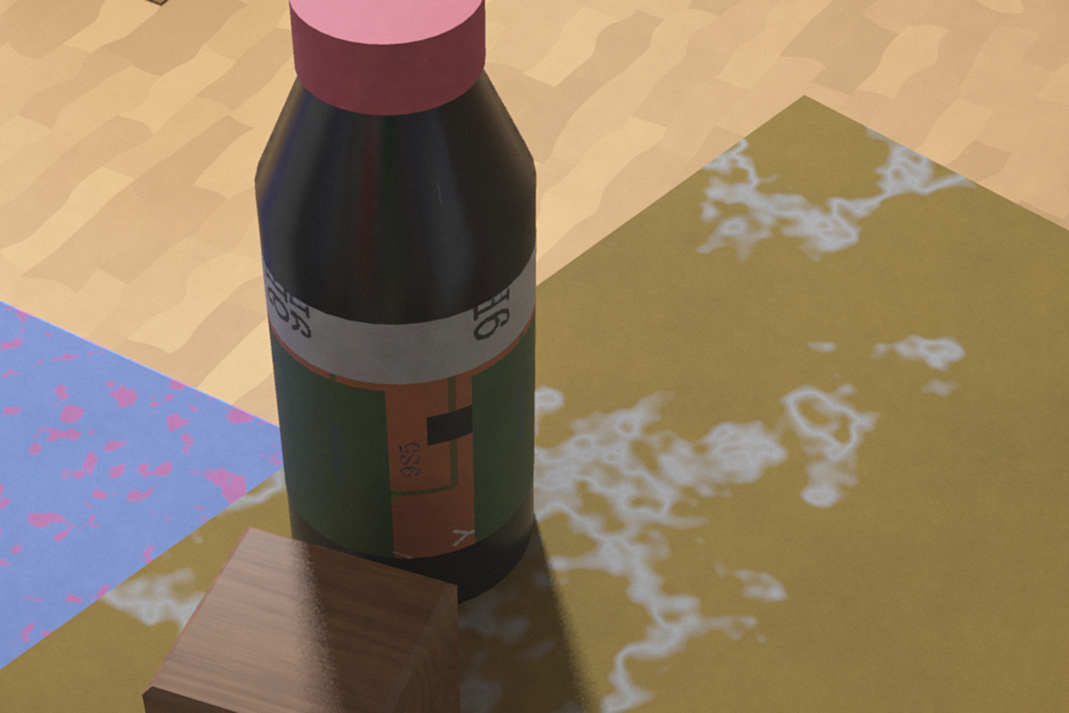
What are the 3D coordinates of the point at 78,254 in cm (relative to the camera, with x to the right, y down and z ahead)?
(-40.0, -9.0, 188.6)

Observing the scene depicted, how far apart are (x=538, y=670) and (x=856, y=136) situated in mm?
173

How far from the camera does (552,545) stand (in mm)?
405

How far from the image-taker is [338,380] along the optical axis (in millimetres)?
355

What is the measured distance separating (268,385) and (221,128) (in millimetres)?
355

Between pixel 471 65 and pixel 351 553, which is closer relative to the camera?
pixel 471 65

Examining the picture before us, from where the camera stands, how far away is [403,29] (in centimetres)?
31.9

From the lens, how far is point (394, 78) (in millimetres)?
321

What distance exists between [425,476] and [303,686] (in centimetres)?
5.0

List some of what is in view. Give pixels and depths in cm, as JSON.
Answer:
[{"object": "bottle", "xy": [402, 291], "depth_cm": 33.9}]

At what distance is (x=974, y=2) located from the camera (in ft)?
7.153

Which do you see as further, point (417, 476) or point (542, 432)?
point (542, 432)

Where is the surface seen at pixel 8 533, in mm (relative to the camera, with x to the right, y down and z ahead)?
(-99, 34, 407)

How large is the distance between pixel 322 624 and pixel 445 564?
0.047 metres

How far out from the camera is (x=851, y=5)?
217.4 centimetres

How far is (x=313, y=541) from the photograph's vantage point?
390mm

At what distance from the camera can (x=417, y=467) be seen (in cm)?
36.7
